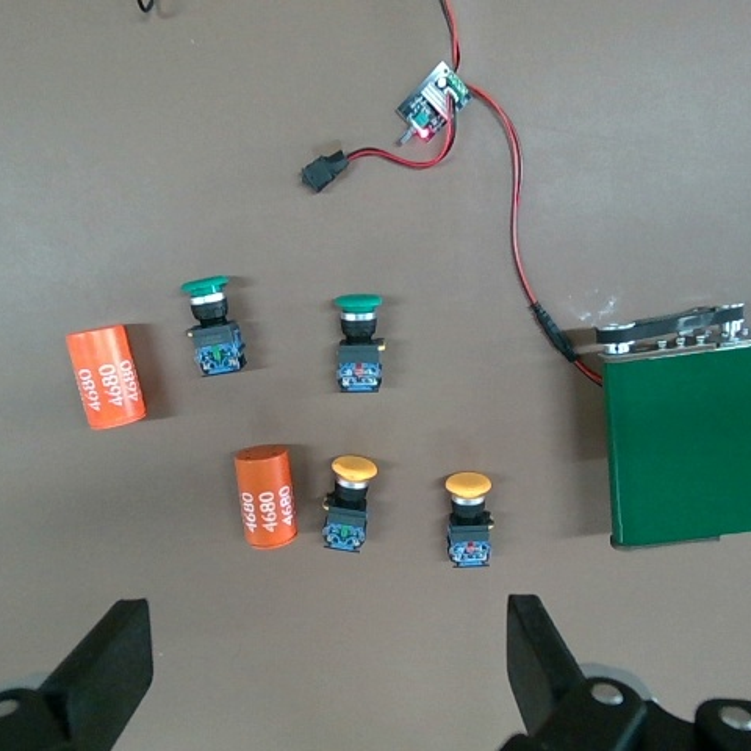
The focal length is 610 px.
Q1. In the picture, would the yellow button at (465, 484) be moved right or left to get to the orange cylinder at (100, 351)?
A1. left

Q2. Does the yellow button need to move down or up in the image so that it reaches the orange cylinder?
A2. up

